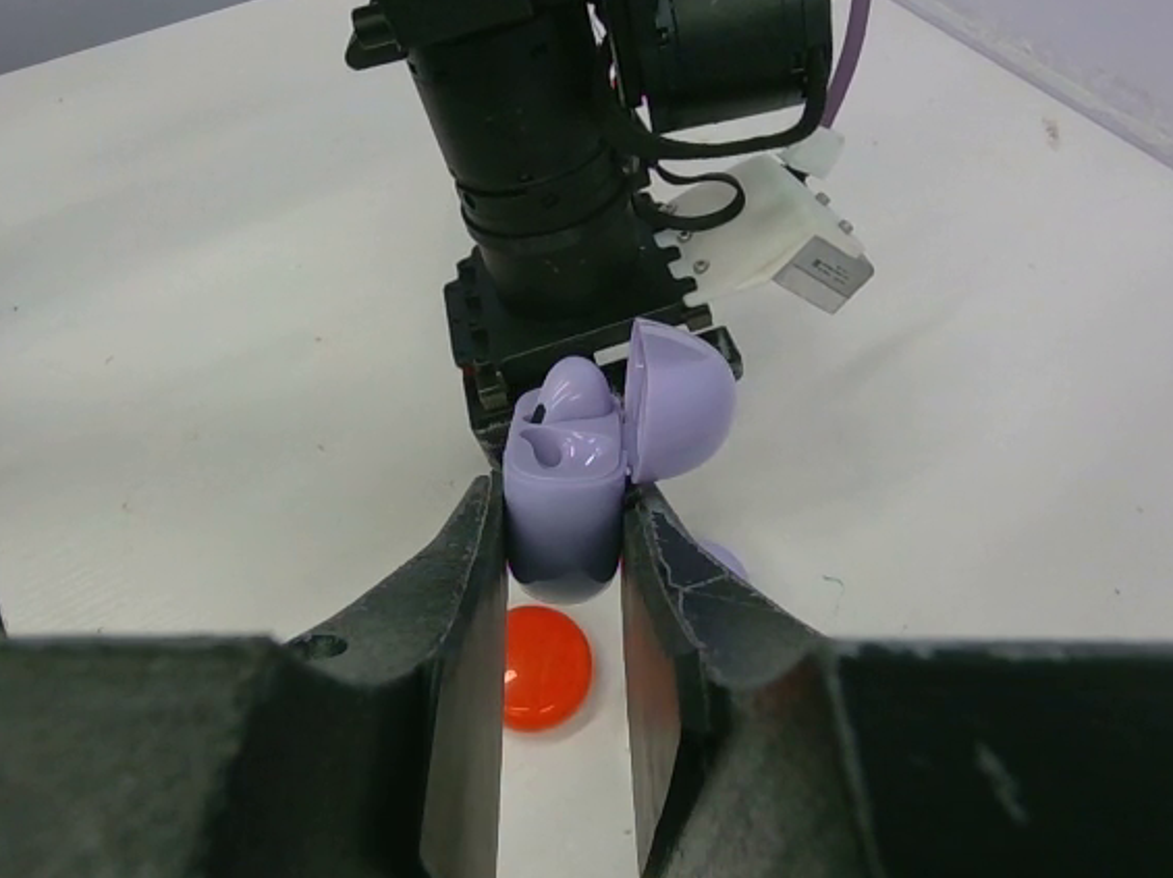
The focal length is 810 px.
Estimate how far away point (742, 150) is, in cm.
24.7
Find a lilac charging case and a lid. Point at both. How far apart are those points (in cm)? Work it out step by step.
Lilac charging case: pixel (576, 447), depth ≈ 13.6 cm
Lid: pixel (677, 376), depth ≈ 12.8 cm
Difference across the image ≈ 2.0 cm
Depth difference = 13.6 − 12.8 = 0.8 cm
Distance = √(difference across the image² + depth difference²) = √(2.0² + 0.8²) = 2.2 cm
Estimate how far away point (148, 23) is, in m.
0.637
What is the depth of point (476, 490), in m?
0.132
